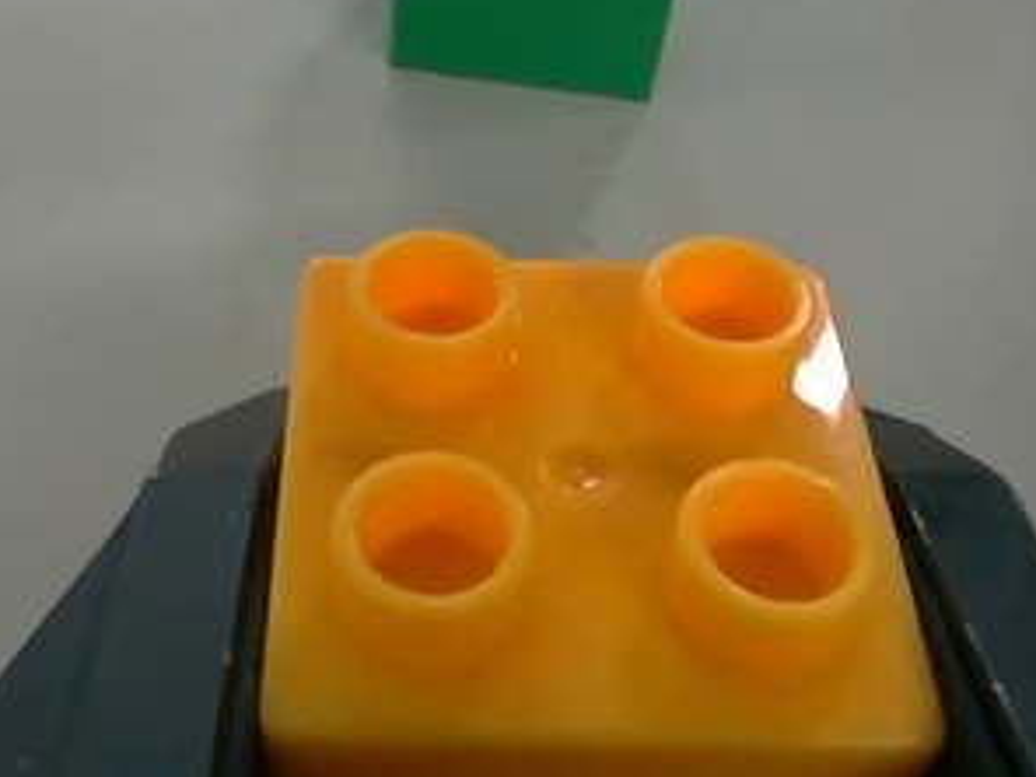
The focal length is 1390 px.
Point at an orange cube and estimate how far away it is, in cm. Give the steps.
Pixel: (603, 719)
Edges: (271, 623), (915, 623)
Apparent size = 915 - 271 = 644 px
Real size: about 3.2 cm
Depth = focal length * real size / apparent size = 1390 * 3.2 / 644 = 6.9 cm
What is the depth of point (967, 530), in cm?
7.4
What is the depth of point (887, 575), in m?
0.071
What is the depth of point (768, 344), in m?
0.076
